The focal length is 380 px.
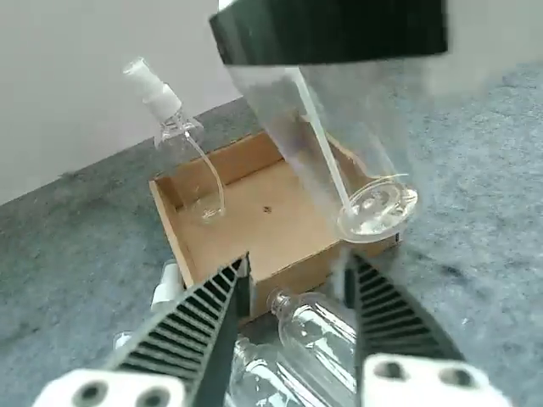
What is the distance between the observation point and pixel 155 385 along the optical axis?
7.3cm

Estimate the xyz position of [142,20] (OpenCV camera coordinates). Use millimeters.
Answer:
(-135, -191, 403)

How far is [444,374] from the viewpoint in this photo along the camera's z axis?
75 millimetres

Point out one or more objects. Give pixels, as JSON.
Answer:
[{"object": "held bottle", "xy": [339, 143]}]

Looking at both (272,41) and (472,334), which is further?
(472,334)

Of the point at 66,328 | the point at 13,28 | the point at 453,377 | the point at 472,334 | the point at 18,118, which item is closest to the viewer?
the point at 453,377

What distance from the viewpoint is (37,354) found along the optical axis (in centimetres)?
28.3

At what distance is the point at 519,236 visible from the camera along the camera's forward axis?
0.271m

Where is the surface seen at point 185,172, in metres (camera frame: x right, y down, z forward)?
(-0.071, -0.025, 0.312)

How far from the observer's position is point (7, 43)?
1.185 ft

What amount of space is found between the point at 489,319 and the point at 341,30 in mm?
229

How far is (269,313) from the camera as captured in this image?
0.871 feet

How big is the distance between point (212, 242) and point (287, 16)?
0.858 ft

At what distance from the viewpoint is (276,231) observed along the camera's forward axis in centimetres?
31.8

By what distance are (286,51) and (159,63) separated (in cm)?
39.5

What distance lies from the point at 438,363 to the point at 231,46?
8.8 centimetres

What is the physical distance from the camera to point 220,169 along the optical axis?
14.18 inches

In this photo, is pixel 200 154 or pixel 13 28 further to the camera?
pixel 13 28
